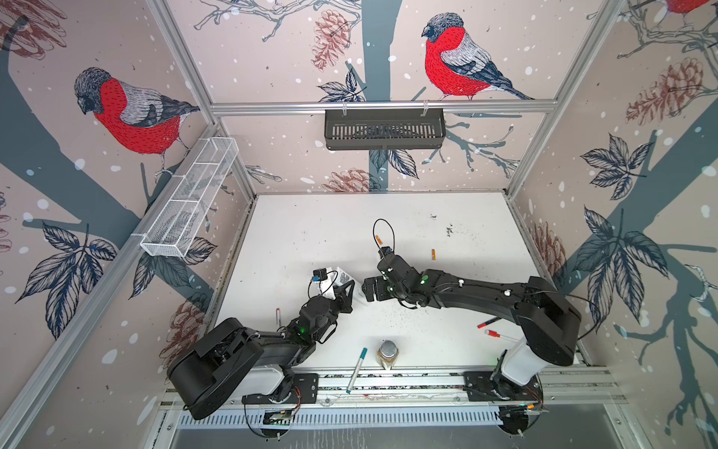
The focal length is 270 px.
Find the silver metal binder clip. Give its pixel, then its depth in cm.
(388, 351), 70.7 cm
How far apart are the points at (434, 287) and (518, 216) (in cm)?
82.1
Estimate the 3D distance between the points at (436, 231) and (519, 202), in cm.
46.9
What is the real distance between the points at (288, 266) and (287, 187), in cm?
42.1
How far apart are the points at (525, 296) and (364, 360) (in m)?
0.51
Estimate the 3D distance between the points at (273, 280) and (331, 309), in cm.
33.3
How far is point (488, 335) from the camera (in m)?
0.84
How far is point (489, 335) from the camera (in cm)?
83.8
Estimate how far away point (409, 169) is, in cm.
122.0
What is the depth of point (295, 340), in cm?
62.9
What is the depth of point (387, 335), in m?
0.85
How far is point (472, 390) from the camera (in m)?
0.73
